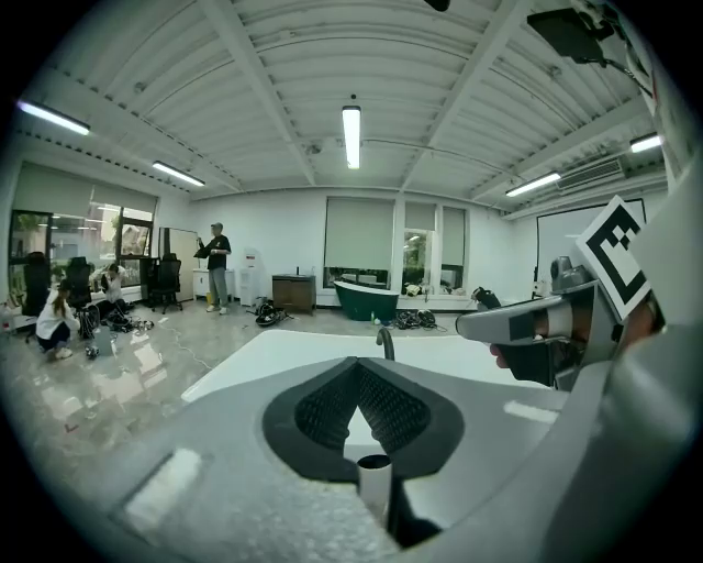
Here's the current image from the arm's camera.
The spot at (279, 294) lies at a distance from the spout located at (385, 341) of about 3.0 meters.
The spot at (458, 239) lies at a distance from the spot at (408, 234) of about 1.3 meters.
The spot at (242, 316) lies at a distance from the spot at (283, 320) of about 0.8 meters.
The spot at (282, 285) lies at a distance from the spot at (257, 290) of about 1.0 meters.
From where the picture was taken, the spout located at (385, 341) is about 0.4 meters away.
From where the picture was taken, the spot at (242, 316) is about 2.6 meters away.
